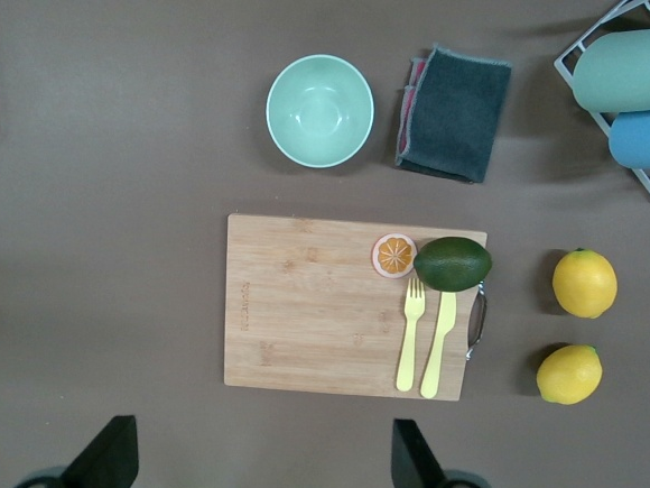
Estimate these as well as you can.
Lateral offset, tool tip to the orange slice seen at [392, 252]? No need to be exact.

right: 13cm

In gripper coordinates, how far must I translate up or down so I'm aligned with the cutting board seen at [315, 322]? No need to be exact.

down: 6cm

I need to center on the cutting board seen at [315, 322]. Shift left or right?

right

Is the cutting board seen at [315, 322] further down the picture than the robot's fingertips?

no

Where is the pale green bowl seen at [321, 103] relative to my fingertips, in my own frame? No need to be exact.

right: 4cm; up: 22cm; forward: 38cm

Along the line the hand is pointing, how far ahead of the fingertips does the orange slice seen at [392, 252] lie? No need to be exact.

39cm

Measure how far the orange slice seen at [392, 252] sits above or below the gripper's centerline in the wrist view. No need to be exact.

up: 4cm

